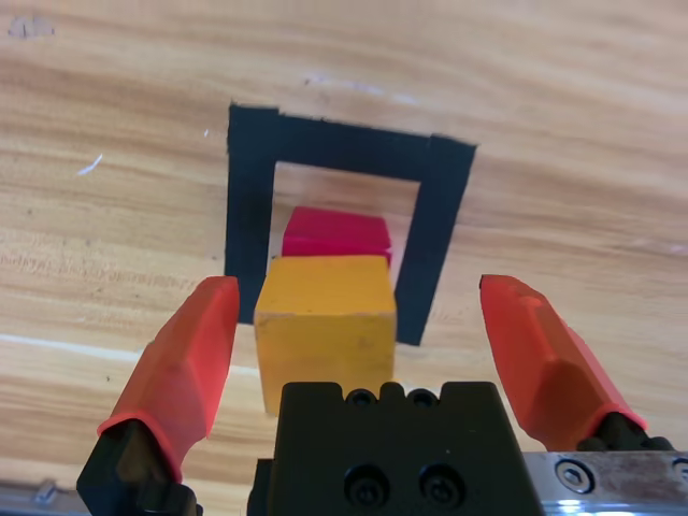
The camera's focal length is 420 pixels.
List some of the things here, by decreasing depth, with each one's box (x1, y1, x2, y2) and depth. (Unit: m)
- red cube: [282, 206, 391, 264], 0.164 m
- yellow cube: [254, 256, 397, 415], 0.119 m

